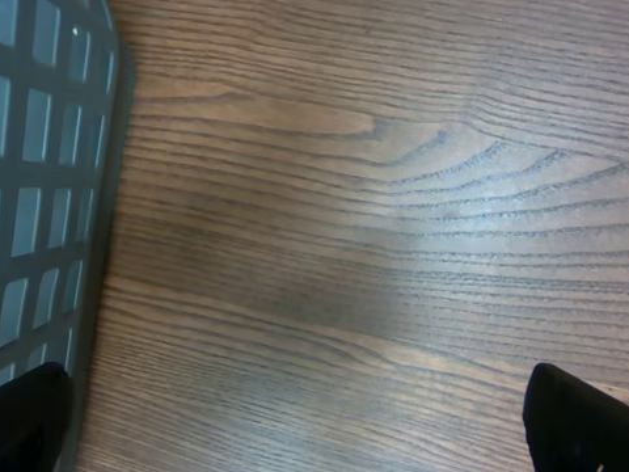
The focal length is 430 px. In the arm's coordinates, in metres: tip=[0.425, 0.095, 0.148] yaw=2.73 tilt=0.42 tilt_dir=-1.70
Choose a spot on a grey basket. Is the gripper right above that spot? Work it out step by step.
Grey basket: at (1, 91)
Going straight down, the gripper lands at: (324, 281)
Offset right in the image ≈ -0.102 m
Offset up in the image ≈ 0.079 m
Image right, in the arm's axes = (cos(yaw), sin(yaw)) = (cos(2.73), sin(2.73)) = (-0.916, 0.400)
Image up, in the arm's axes = (-sin(yaw), cos(yaw)) = (-0.400, -0.916)
Move = offset right × image right + offset up × image up = -0.102 × (-0.916, 0.400) + 0.079 × (-0.400, -0.916) = (0.062, -0.113) m
Target = tip + move = (0.425, 0.095) + (0.062, -0.113) = (0.487, -0.018) m
Length of the move = √(0.062² + (-0.113)²) = 0.129 m
Lined up (within 0.02 m)? 0.129 ≥ 0.02, so no
